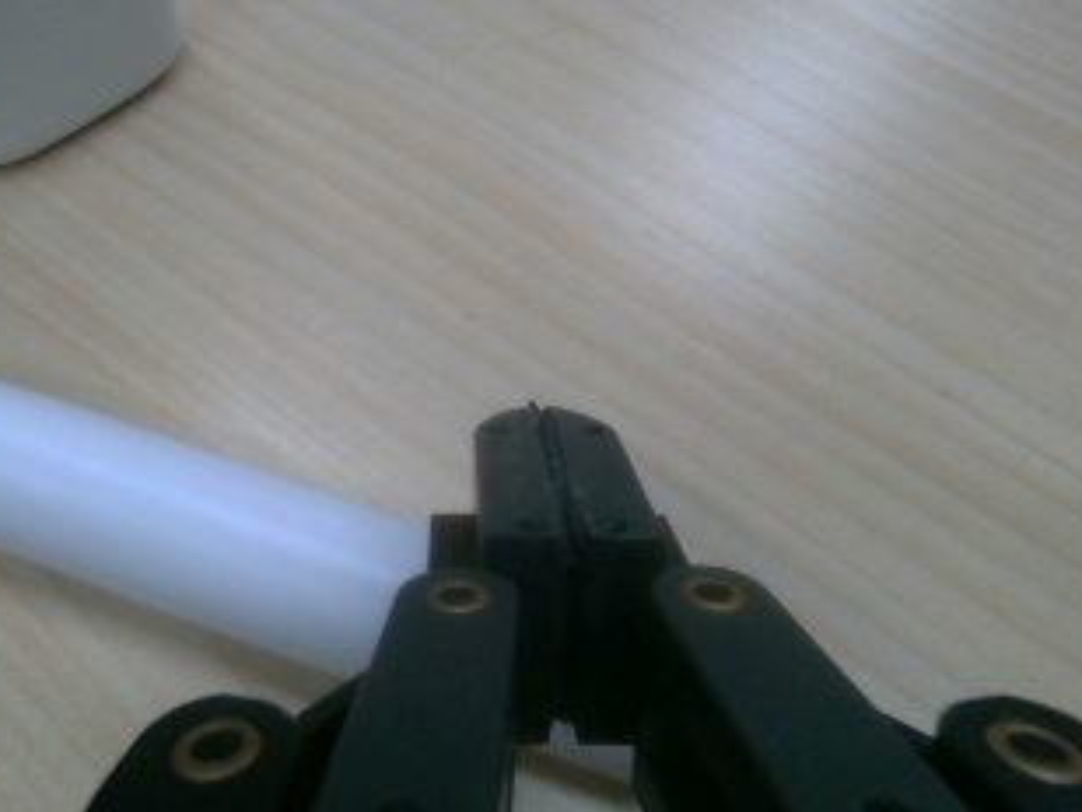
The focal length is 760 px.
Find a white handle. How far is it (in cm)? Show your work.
Location: (78, 502)
Edge pixels: (38, 560), (87, 411)
Size in the image = √((87 − 38)² + (560 − 411)²) = 157 px
Actual size ≈ 2.5 cm
Distance = focal length × actual size ÷ size in the image = 760 × 2.5 ÷ 157 = 12.1 cm
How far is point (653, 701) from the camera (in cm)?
7.3
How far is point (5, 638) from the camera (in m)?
0.122
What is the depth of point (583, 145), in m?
0.185
